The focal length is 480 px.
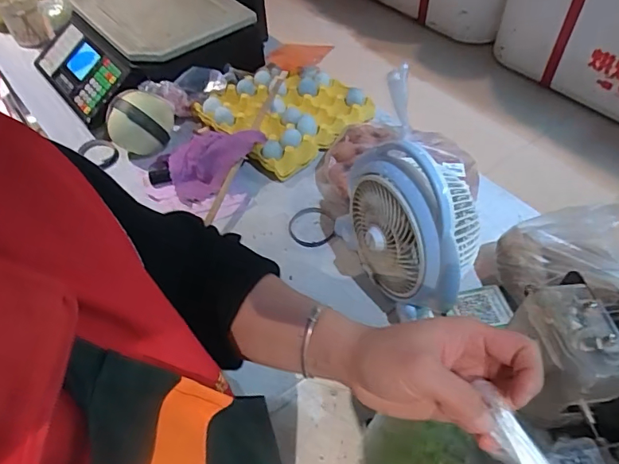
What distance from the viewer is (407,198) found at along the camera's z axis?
0.631 metres

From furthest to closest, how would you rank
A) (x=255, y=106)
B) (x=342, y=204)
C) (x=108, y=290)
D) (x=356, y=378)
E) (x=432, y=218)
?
(x=255, y=106)
(x=342, y=204)
(x=432, y=218)
(x=356, y=378)
(x=108, y=290)

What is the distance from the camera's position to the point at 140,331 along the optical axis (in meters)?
0.258

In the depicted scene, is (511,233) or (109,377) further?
(511,233)

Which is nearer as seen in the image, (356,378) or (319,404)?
(356,378)

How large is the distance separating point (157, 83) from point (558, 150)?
177.3 centimetres

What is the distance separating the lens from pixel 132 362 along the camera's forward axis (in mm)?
252

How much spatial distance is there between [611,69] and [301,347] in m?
2.163

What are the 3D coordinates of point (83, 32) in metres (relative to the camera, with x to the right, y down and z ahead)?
(-0.496, -0.438, 1.050)

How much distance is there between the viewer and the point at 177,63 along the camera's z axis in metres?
0.973

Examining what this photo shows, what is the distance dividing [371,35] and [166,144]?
2.041 meters

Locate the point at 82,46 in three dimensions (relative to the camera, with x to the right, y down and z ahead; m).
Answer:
(-0.498, -0.407, 1.046)

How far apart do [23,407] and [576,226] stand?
68.2 centimetres

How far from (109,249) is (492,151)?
221.0 centimetres

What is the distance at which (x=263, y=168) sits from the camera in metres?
0.933

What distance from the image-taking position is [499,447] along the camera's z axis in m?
0.291

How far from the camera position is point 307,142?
36.66 inches

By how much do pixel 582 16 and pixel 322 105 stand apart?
1545mm

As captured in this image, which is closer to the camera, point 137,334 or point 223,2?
point 137,334

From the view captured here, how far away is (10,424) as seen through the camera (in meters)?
0.185

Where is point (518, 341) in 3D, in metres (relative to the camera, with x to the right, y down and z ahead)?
(0.129, 0.068, 0.295)

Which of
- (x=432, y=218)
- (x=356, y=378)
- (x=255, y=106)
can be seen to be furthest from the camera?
(x=255, y=106)

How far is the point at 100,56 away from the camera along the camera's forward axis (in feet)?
3.325
